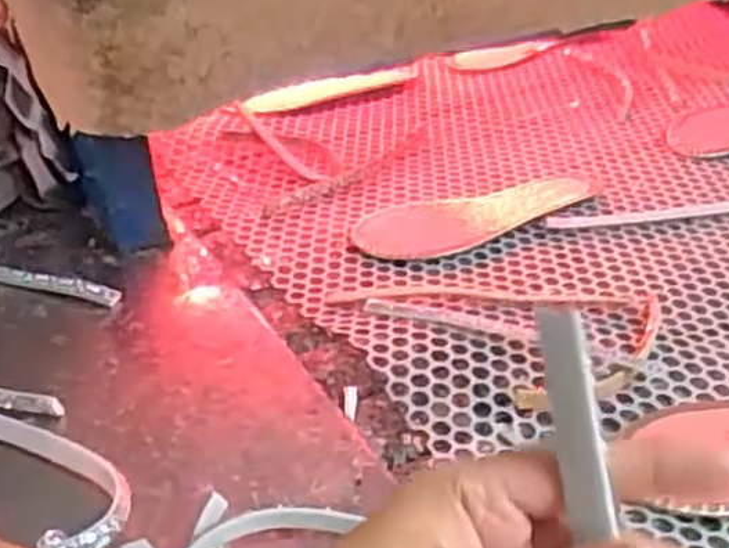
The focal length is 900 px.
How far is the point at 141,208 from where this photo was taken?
686mm

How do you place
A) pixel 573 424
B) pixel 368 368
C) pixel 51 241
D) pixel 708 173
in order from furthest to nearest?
pixel 708 173, pixel 51 241, pixel 368 368, pixel 573 424

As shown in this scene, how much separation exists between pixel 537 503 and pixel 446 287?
0.424 metres

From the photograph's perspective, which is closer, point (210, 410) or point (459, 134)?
point (210, 410)

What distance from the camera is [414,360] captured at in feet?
1.924

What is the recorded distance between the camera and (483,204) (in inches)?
29.51

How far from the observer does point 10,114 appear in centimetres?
76.5

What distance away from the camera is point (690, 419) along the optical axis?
524 mm

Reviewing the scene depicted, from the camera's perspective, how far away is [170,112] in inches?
24.35

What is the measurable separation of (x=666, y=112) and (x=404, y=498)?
76.6cm

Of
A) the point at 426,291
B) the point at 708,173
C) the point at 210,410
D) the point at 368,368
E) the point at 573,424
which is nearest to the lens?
the point at 573,424

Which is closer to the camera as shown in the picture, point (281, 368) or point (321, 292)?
point (281, 368)

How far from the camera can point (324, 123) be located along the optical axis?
37.72 inches

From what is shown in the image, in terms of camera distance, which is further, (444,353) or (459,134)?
(459,134)

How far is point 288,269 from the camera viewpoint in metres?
0.717

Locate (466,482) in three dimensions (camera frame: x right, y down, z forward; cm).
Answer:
(2.7, 5.5, 23.8)

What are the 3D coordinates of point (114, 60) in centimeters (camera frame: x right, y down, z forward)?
(-16.5, -14.1, 60.2)

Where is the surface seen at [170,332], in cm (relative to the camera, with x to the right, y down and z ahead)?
(-12.9, 3.9, 60.6)

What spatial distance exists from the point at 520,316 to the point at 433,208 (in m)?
0.162

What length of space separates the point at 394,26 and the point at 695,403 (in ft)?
1.092

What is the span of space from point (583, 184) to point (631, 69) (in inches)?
11.50

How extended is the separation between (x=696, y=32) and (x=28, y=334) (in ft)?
2.819

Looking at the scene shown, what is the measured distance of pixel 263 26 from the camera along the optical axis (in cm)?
63.0
